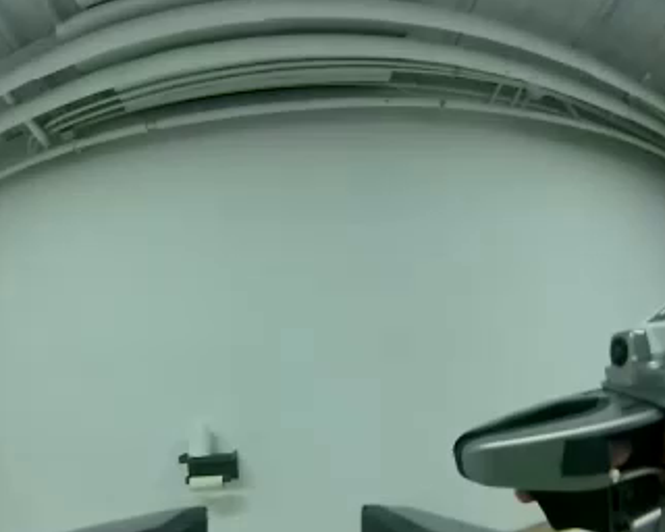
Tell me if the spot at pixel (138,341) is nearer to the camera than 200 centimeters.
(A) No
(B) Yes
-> (B)
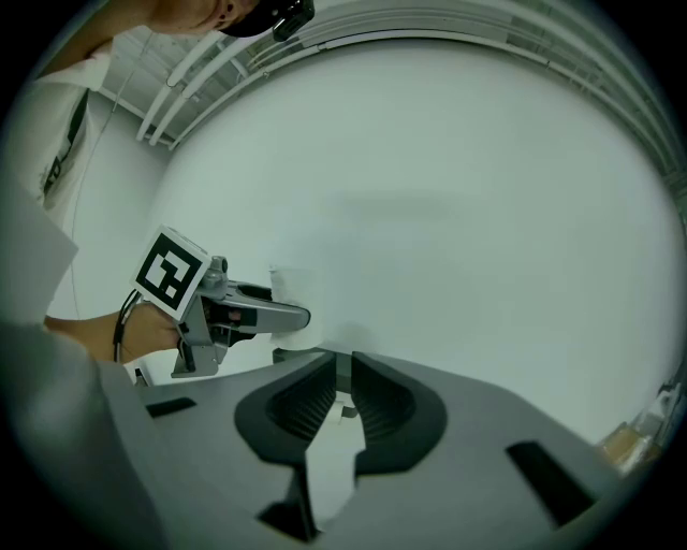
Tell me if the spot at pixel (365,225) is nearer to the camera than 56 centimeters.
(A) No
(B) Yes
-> (B)
